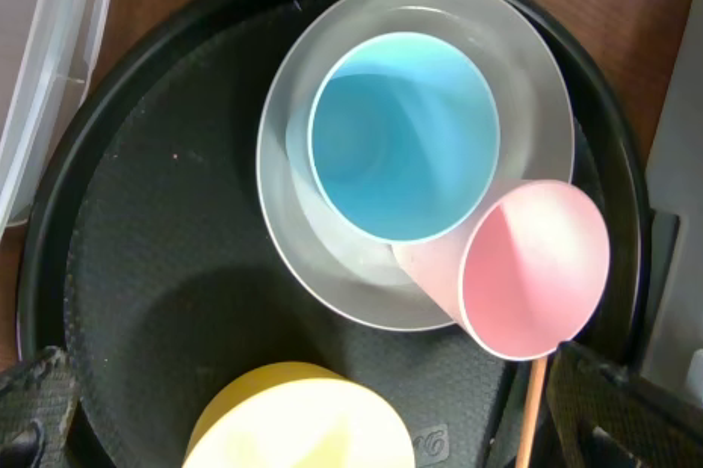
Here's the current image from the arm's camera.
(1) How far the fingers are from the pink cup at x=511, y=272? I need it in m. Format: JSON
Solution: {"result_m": 0.140}
